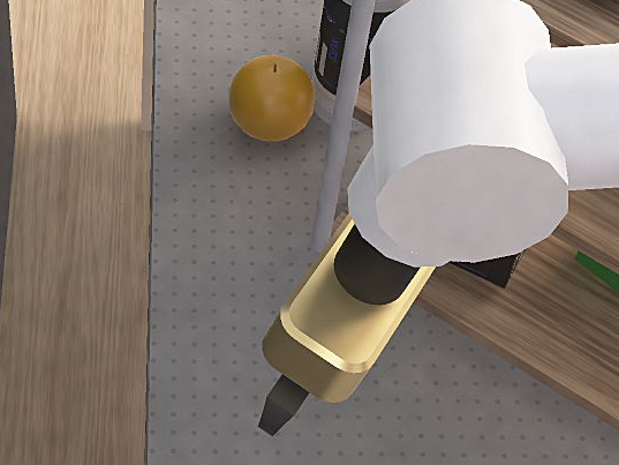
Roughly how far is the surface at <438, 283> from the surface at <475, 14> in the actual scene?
2.0 feet
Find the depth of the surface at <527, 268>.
4.3 feet
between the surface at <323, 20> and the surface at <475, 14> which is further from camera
the surface at <323, 20>
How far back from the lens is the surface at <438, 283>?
4.3 feet
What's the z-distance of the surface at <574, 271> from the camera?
4.3 feet
